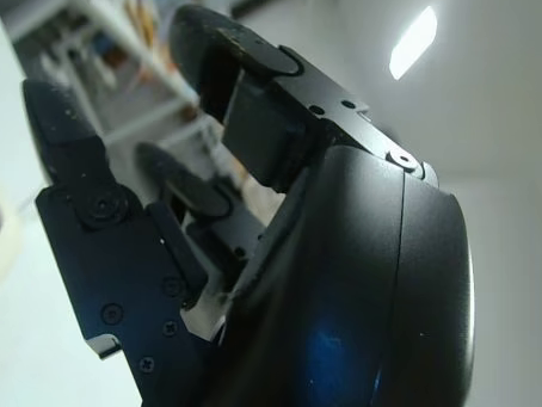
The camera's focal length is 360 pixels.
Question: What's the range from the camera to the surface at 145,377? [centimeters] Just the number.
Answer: 6.1

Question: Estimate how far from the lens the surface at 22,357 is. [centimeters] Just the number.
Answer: 33.0

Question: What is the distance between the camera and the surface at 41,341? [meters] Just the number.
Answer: 0.362

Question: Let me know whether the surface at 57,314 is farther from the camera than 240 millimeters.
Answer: yes

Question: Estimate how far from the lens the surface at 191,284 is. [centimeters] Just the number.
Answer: 7.0

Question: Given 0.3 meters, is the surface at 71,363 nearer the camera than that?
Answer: no

